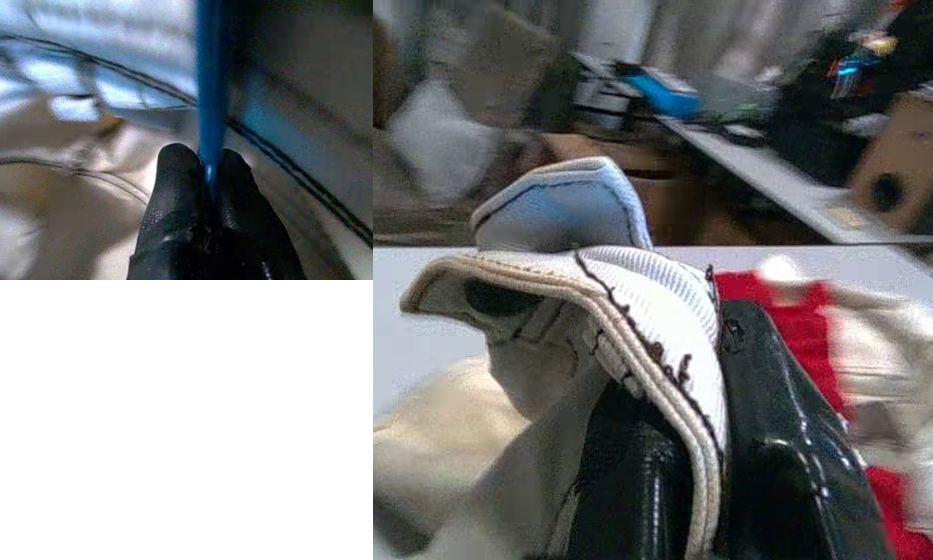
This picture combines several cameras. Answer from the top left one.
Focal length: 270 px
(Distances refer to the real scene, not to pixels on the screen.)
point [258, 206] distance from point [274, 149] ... 0.026 meters
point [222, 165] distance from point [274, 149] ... 0.020 meters
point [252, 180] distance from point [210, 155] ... 0.014 meters
